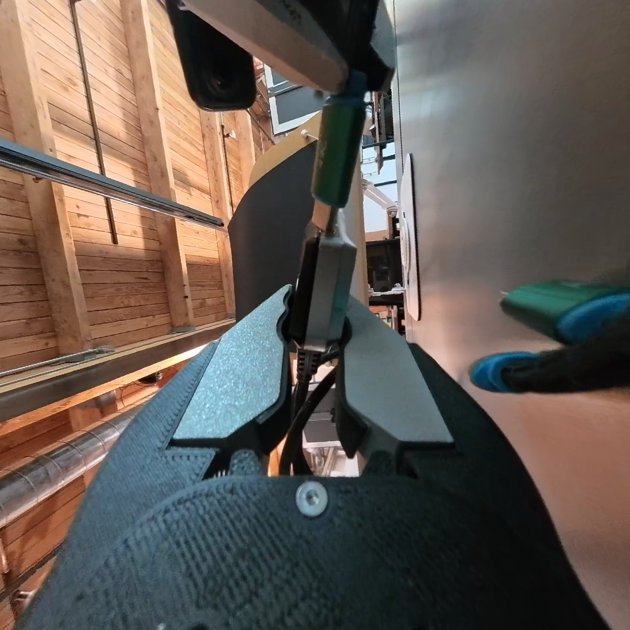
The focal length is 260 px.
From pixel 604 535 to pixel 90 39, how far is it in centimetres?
447.6

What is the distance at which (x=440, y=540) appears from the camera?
0.04m

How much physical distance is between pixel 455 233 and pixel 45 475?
224.0 cm

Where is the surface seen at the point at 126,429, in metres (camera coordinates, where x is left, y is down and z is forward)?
(0.047, 0.029, 0.066)

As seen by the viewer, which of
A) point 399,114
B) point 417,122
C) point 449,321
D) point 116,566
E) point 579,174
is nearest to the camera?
point 116,566

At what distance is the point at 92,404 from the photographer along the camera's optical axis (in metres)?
2.18

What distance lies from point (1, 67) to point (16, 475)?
2860mm

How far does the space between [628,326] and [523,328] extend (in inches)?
2.15

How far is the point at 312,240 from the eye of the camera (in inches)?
3.38

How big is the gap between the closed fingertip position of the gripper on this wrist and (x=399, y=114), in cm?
45.9

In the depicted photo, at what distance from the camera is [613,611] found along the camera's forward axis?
62 millimetres

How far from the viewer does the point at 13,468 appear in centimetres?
141.4

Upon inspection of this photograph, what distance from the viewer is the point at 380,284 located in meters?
1.89

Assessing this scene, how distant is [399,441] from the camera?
6.3 centimetres

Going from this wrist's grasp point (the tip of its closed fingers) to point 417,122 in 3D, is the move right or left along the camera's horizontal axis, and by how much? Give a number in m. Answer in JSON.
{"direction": "right", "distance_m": 0.111}

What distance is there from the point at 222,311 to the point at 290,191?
4.39 m

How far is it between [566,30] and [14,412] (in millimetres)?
1901

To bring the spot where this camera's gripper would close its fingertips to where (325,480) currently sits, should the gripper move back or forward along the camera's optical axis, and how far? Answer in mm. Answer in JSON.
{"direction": "back", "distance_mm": 100}

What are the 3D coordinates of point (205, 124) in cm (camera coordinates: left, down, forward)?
(177.8, -309.1, 428.2)

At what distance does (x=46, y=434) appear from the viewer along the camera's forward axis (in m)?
2.10

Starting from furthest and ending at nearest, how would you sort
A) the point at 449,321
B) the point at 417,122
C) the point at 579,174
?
the point at 417,122 > the point at 449,321 > the point at 579,174

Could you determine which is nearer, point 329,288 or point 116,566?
point 116,566

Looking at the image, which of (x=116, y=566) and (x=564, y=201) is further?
(x=564, y=201)

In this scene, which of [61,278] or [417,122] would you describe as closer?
[417,122]

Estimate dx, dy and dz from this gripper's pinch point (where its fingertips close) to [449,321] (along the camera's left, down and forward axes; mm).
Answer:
(-103, 20, 50)

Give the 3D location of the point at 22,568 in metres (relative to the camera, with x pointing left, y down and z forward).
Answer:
(2.139, 1.858, 1.935)

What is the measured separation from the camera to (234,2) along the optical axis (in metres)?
0.07
